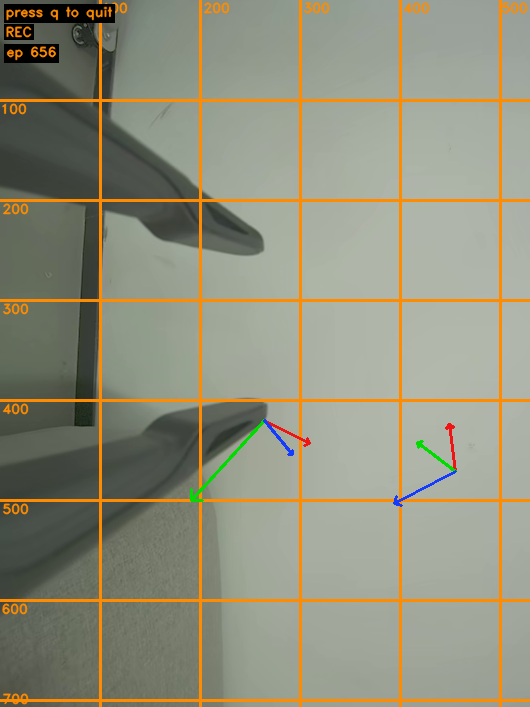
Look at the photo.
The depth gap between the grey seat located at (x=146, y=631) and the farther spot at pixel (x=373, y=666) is 3.8 in.
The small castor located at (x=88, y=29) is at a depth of 22.4 in.
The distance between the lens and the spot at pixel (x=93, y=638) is 10.4 in.
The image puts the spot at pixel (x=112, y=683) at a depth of 10.7 in.
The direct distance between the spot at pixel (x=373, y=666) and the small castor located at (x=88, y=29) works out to 39.6 in.
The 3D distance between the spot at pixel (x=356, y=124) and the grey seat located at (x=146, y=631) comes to 21.6 in.
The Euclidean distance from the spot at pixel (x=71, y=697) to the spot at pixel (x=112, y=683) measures 1.4 in.
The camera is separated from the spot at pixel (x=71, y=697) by 9.6 in.
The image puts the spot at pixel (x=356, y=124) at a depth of 16.4 in.
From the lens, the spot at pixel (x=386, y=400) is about 15.8 in away.
